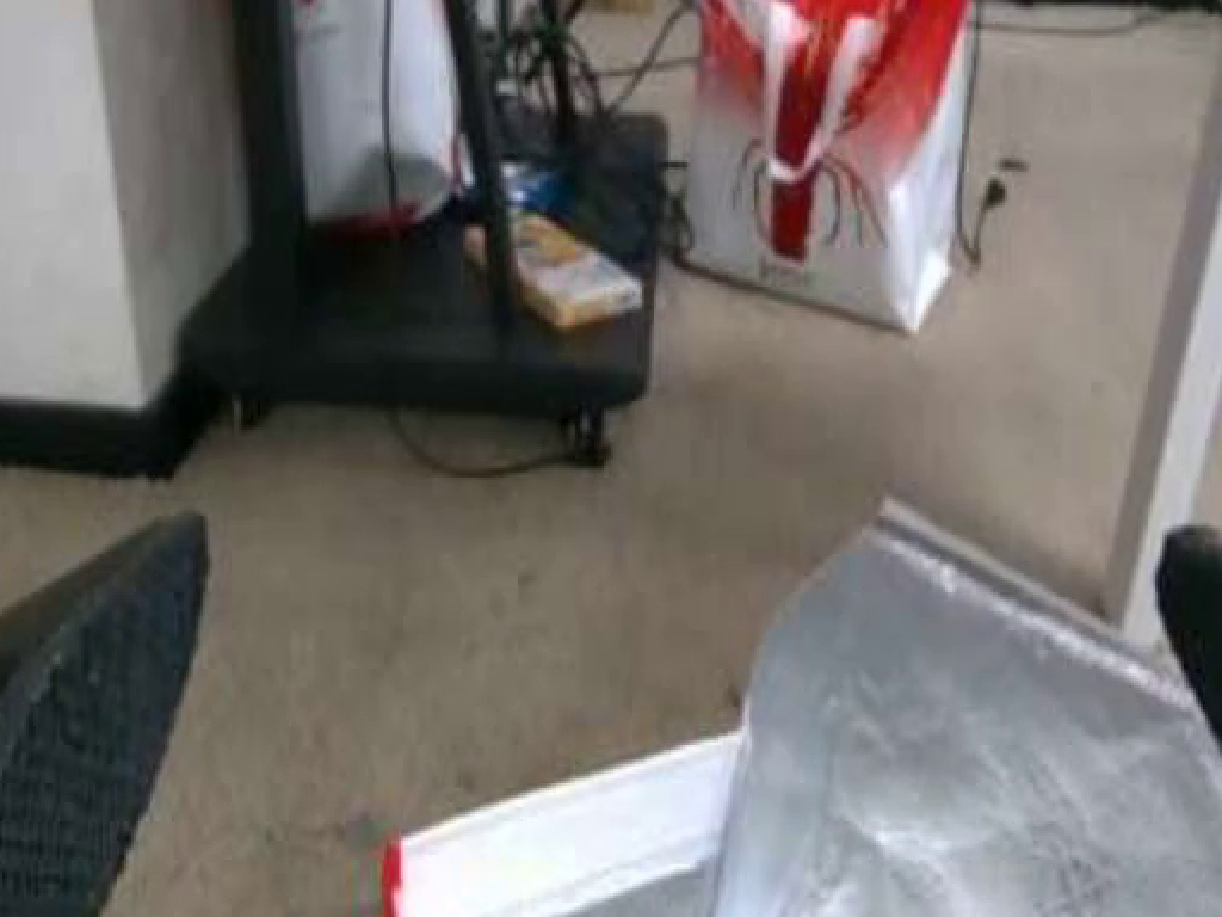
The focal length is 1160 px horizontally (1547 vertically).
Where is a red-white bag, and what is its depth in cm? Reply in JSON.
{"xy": [826, 165], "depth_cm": 121.9}
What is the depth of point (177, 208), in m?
1.01
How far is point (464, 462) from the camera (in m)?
1.02
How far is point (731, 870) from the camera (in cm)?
28.8
